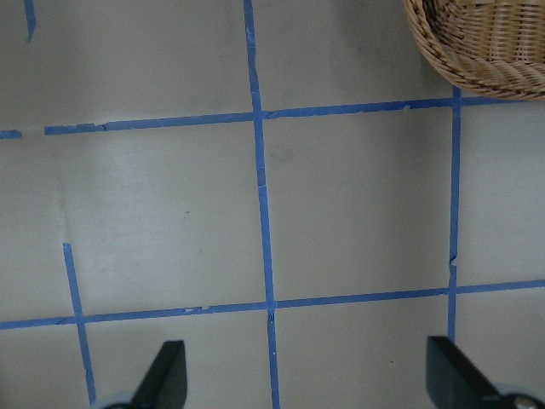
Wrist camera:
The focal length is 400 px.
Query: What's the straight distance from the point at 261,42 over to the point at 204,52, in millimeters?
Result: Approximately 66 mm
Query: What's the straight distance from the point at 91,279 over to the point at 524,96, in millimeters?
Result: Approximately 536 mm
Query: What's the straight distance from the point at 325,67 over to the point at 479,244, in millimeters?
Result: Approximately 293 mm
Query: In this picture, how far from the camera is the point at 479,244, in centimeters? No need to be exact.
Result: Approximately 50 cm
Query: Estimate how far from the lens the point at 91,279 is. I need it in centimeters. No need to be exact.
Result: Approximately 50 cm
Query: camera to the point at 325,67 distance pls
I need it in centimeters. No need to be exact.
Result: Approximately 46 cm
